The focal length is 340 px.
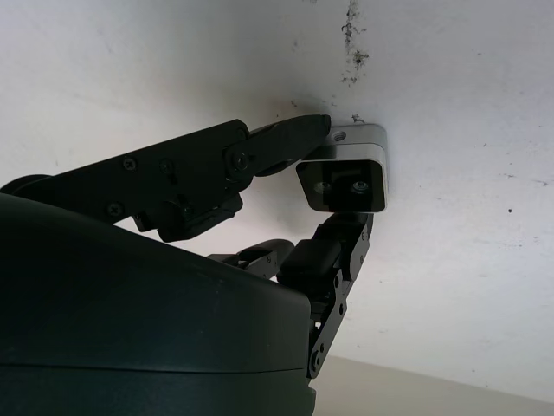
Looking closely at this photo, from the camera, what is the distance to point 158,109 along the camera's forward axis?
7.29 inches

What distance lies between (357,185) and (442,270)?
149mm

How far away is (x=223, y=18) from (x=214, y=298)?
115mm

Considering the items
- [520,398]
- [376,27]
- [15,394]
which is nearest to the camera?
[15,394]

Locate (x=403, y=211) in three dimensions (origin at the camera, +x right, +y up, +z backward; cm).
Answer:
(7.4, -0.2, -20.9)

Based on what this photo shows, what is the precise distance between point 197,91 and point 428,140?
114mm

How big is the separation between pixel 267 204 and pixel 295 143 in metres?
0.12

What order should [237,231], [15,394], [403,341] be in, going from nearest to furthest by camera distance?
[15,394]
[237,231]
[403,341]

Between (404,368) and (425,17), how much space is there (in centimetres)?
54.3

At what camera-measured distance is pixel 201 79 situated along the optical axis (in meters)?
0.16

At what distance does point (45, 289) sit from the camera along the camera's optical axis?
4.8 cm

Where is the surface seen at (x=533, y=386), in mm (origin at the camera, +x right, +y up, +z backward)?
(344, -245, -465)

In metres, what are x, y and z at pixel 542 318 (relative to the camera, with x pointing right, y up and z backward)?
(0.219, -0.093, -0.286)

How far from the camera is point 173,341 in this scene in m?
0.06

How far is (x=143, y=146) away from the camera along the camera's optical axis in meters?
0.21

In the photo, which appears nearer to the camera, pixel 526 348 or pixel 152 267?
pixel 152 267

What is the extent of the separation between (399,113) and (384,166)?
25 millimetres

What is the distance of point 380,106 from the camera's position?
0.495 feet

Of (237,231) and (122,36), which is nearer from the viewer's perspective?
(122,36)

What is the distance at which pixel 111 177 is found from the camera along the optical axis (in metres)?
0.07

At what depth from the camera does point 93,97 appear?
190 mm

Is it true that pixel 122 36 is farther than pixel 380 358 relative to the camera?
No

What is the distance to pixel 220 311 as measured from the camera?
70mm
